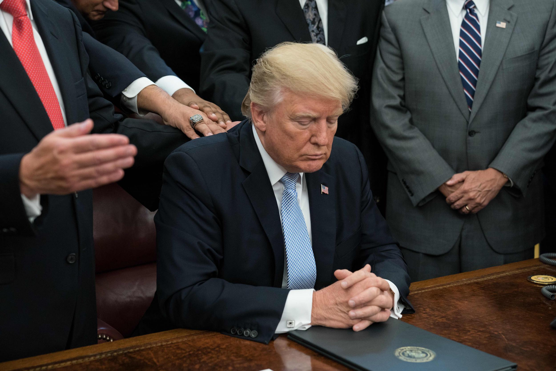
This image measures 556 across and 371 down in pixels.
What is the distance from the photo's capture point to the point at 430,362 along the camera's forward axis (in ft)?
4.31

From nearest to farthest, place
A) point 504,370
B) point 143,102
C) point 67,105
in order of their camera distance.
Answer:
point 504,370, point 67,105, point 143,102

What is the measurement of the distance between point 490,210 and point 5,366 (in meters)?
2.22

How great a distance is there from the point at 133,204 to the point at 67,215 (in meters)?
0.84

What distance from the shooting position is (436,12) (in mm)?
2771

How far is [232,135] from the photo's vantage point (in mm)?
2000

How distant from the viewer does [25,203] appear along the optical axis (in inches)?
49.7

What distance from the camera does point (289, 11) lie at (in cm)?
277

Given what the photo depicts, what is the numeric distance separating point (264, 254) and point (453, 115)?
4.47 feet

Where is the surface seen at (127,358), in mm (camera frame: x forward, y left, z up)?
(1397, 365, -421)

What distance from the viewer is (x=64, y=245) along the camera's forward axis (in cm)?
163

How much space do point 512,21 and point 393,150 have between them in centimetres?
82

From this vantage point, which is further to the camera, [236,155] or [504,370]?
[236,155]

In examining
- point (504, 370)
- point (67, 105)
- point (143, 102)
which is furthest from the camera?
point (143, 102)

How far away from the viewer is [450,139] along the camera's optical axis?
9.05 feet

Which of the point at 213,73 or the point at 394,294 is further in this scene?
the point at 213,73

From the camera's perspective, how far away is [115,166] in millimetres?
1142

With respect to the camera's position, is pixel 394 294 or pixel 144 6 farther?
pixel 144 6

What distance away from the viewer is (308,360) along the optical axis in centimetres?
138

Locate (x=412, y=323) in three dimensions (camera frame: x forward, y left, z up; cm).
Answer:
(161, -38, -39)

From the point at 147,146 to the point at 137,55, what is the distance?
2.25ft

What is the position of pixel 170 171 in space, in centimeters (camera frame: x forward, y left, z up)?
(186, 35, 5)

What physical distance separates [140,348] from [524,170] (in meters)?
2.03
